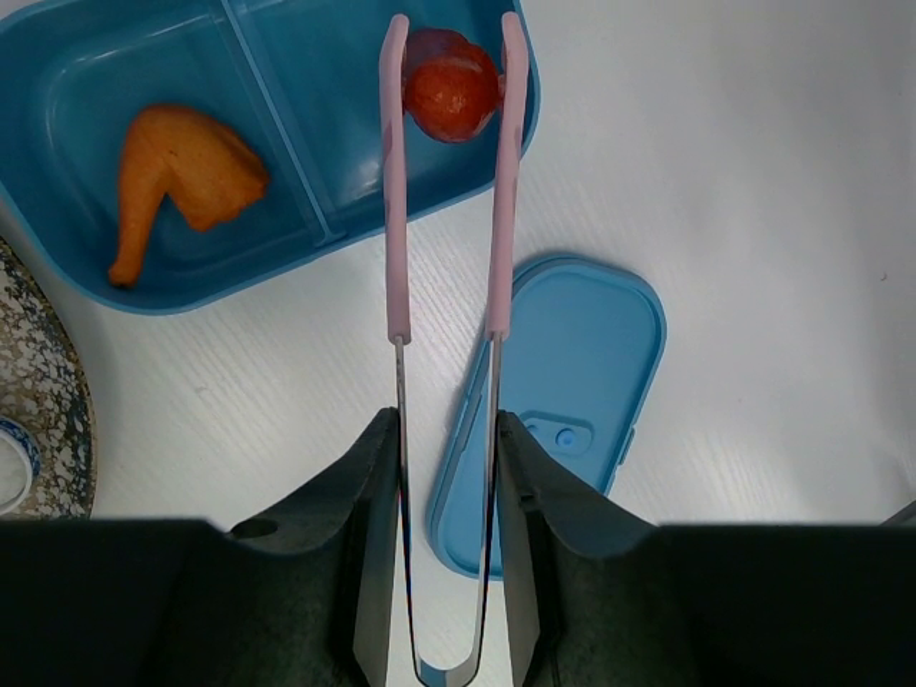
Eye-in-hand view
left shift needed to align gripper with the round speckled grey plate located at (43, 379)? yep
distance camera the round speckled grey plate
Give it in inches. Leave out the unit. 8.8
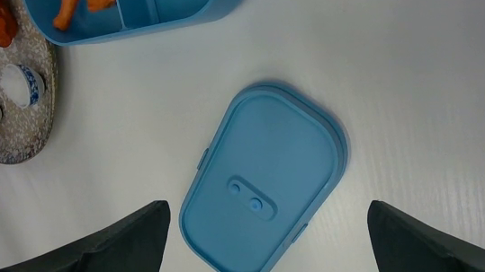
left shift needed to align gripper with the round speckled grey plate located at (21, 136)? yep
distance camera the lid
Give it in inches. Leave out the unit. 10.6
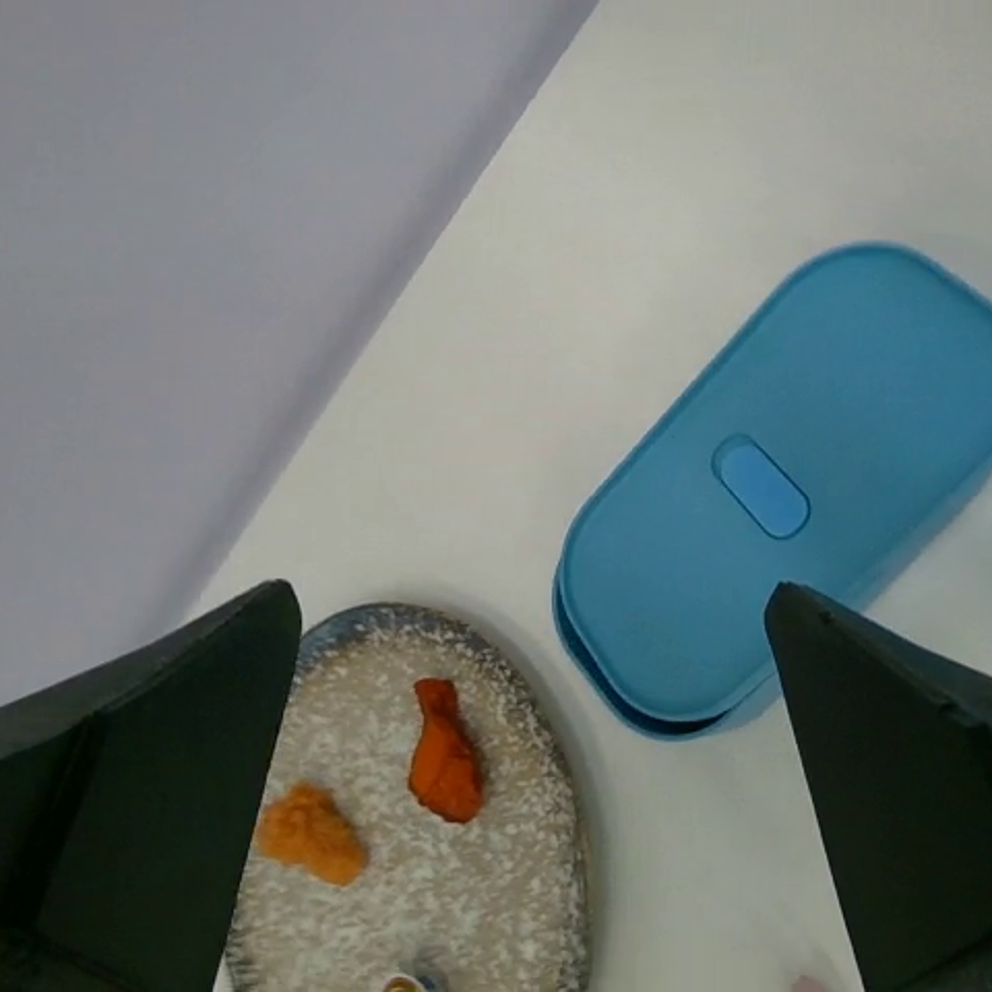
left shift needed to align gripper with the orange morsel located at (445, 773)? yep
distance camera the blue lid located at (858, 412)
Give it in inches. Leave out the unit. 11.1
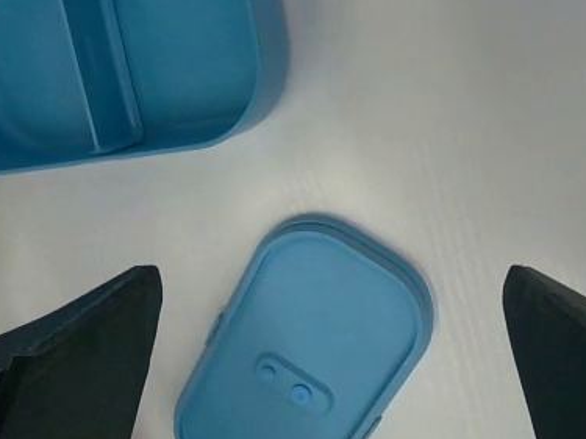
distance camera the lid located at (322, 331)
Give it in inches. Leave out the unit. 12.6
